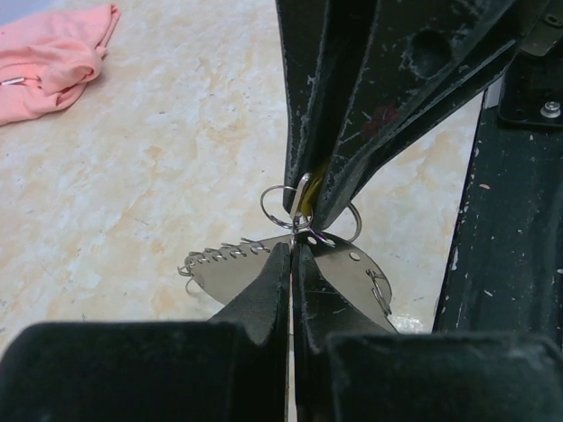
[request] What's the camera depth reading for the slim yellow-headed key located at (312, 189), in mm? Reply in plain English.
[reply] 117 mm from the camera.
